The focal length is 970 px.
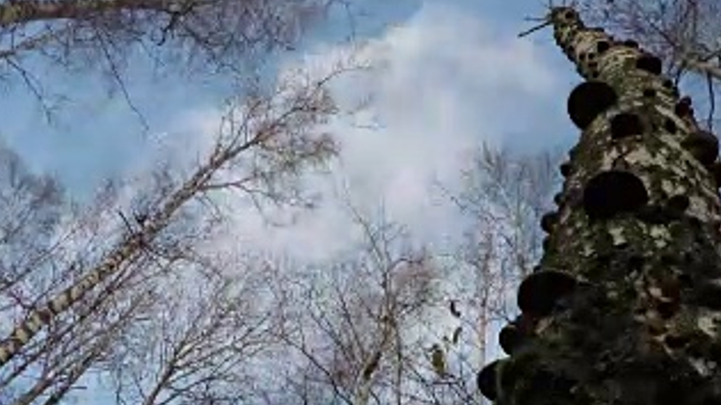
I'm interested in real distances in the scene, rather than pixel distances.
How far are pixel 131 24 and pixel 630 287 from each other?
5230 millimetres

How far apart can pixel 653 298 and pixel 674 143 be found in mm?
1009

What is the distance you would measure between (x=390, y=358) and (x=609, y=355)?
648cm

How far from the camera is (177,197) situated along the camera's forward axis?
11249 millimetres

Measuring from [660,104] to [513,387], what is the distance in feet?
5.30

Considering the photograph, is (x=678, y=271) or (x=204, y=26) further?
(x=204, y=26)

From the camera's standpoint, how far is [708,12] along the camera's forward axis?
8.03 m

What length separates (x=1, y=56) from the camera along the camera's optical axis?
764 cm

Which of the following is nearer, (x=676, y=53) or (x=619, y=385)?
(x=619, y=385)

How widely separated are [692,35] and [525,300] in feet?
18.1

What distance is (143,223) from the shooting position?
1057cm

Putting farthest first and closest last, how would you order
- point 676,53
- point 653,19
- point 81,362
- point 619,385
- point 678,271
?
1. point 81,362
2. point 653,19
3. point 676,53
4. point 678,271
5. point 619,385

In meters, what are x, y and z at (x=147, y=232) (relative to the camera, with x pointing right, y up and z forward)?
(-2.17, -0.31, 10.45)

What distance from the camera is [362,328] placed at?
9.02 meters

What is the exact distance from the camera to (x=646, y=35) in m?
7.85

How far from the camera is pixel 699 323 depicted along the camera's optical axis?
1677mm

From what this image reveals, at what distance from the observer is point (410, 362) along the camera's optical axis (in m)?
6.82

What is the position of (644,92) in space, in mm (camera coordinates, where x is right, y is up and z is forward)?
(914, 356, 3039)

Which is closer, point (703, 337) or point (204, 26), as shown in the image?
point (703, 337)

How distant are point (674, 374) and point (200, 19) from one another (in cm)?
598

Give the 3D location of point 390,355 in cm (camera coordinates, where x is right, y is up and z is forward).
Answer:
(25, -126, 795)

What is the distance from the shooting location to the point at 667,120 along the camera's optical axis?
110 inches

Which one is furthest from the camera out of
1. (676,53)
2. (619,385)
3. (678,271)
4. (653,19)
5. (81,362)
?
(81,362)
